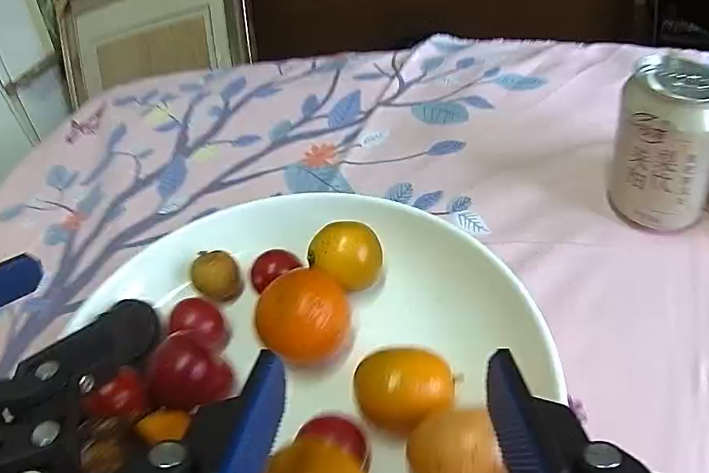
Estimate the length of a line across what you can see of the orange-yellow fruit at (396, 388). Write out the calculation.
Physical size: about 4.0 cm
Edges: (360, 412), (443, 359)
Size in pixels = sqrt((443 - 360)^2 + (412 - 359)^2) = 98 px
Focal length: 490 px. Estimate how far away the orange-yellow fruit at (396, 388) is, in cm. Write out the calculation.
Depth = focal length * physical size / size in pixels = 490 * 4.0 / 98 = 20.0 cm
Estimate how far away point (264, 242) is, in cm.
27.9
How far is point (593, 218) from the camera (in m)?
0.281
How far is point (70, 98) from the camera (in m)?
1.266
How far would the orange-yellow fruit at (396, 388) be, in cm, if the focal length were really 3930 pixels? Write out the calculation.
Depth = focal length * physical size / size in pixels = 3930 * 4.0 / 98 = 160.4 cm
